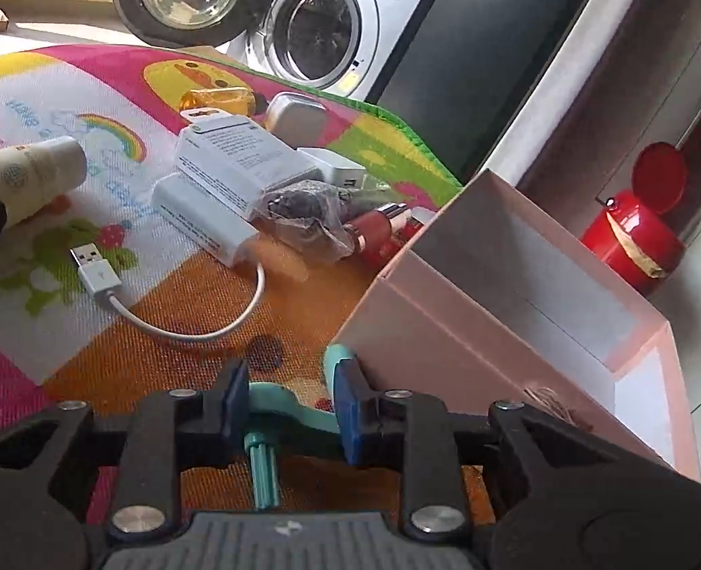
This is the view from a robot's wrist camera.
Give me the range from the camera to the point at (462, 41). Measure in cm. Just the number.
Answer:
116.8
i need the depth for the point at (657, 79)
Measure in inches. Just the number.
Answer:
44.0
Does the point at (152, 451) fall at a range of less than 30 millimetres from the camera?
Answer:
no
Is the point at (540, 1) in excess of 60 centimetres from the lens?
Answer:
yes
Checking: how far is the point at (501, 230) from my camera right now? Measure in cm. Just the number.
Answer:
37.9
